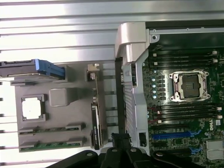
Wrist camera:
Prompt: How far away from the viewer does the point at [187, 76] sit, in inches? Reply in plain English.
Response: Looking through the camera, the point at [187, 76] is about 14.3 inches away.

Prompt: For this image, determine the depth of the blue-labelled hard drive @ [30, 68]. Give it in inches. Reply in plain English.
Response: In this image, the depth of the blue-labelled hard drive @ [30, 68] is roughly 8.8 inches.

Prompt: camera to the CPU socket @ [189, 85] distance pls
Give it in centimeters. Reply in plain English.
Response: The distance between the lens and the CPU socket @ [189, 85] is 36.4 centimeters.

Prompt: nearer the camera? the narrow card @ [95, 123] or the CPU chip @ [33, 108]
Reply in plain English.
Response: Between the narrow card @ [95, 123] and the CPU chip @ [33, 108], the one closer to the camera is the narrow card.

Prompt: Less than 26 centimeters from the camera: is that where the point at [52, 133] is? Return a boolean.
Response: false

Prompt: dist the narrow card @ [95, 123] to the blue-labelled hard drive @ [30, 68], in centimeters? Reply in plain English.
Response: Between the narrow card @ [95, 123] and the blue-labelled hard drive @ [30, 68], the distance is 15.5 centimeters.

